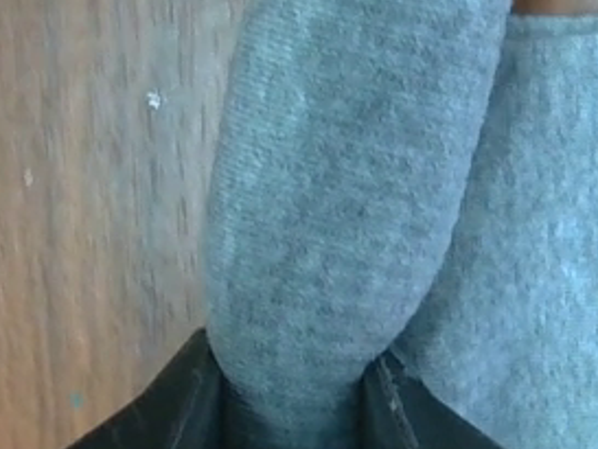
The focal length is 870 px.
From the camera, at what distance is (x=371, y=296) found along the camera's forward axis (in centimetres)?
11.7

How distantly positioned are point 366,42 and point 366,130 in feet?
0.04

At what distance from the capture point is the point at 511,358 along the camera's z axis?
5.64 inches

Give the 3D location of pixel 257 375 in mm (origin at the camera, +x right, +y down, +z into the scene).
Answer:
(-6, 21, 119)

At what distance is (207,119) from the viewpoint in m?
0.15

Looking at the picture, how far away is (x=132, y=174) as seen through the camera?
15.8cm

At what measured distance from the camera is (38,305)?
0.17 metres

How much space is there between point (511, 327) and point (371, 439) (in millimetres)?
40

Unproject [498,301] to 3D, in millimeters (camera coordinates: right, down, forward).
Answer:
(32, 13, 140)

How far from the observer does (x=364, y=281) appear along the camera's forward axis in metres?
0.12

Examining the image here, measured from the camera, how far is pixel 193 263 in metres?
0.16

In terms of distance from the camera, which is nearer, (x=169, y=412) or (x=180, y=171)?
(x=169, y=412)

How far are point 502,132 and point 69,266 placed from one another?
0.09 meters

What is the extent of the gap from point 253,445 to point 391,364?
2.3cm

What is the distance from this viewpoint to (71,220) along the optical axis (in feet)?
0.54

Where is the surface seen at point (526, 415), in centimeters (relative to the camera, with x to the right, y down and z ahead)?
(3.9, 3.3, 14.6)

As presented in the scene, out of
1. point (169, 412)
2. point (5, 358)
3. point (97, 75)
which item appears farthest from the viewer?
point (5, 358)

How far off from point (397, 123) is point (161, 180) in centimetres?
5.9

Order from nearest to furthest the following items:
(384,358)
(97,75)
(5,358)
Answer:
1. (384,358)
2. (97,75)
3. (5,358)

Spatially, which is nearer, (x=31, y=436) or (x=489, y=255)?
(x=489, y=255)

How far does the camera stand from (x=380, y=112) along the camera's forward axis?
4.38 inches

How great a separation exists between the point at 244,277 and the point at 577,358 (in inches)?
2.38

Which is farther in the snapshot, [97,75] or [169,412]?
[97,75]
